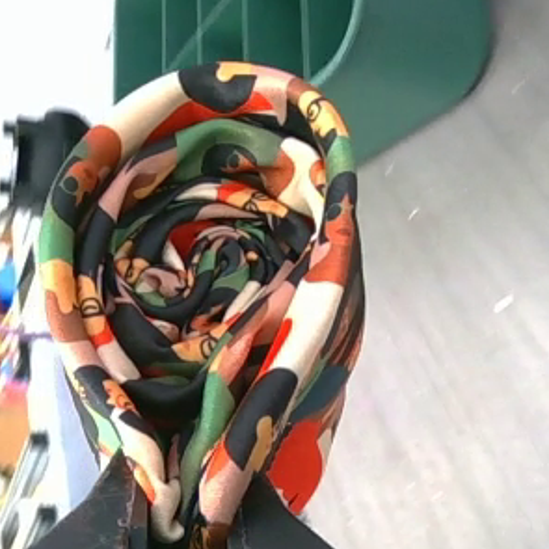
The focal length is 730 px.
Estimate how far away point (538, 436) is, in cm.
30.2
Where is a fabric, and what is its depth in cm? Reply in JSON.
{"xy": [200, 241], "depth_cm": 14.3}
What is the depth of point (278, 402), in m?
0.11
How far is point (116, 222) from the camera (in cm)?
13.5
